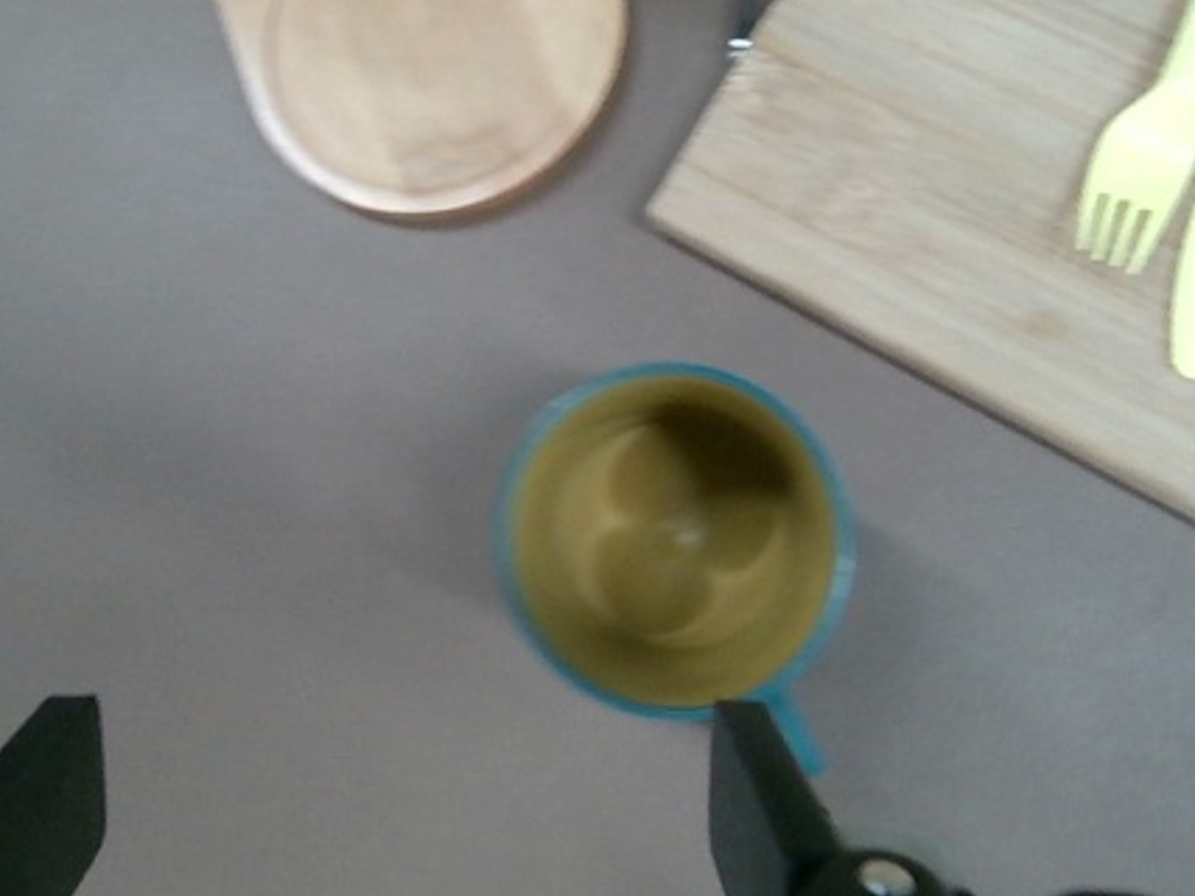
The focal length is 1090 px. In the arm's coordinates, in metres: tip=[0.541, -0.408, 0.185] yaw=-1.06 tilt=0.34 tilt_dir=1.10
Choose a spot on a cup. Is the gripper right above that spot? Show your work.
Cup: at (673, 519)
Where the gripper would land: (559, 658)
Offset right in the picture ≈ 0.039 m
Offset up in the picture ≈ 0.041 m
Picture right, in the arm's axes = (cos(yaw), sin(yaw)) = (cos(-1.06), sin(-1.06)) = (0.489, -0.872)
Picture up, in the arm's axes = (-sin(yaw), cos(yaw)) = (0.872, 0.489)
Move = offset right × picture right + offset up × picture up = 0.039 × (0.489, -0.872) + 0.041 × (0.872, 0.489) = (0.055, -0.014) m
Goal = tip + move = (0.541, -0.408) + (0.055, -0.014) = (0.596, -0.422) m
Distance to move = √(0.055² + (-0.014)²) = 0.057 m
Lined up (within 0.02 m)? 0.057 ≥ 0.02, so no
